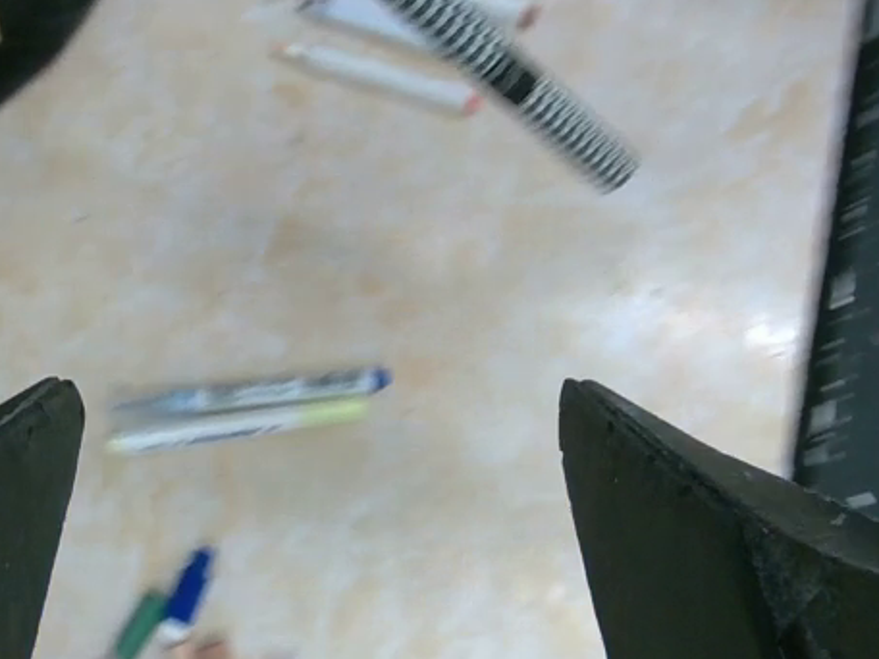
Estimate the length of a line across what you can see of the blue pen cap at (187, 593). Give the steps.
True size ≈ 3.5 cm
Edge pixels: (175, 622), (209, 546)
Size in the image = sqrt((209 - 175)^2 + (622 - 546)^2) = 83 px
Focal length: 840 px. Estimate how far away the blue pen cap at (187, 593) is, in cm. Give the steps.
Distance = focal length * true size / size in the image = 840 * 3.5 / 83 = 35.4 cm
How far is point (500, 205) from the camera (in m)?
0.420
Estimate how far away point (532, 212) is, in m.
0.418
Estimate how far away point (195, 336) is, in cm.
41.1
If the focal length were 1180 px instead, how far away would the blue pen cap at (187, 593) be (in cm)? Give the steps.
Distance = focal length * true size / size in the image = 1180 * 3.5 / 83 = 49.8 cm
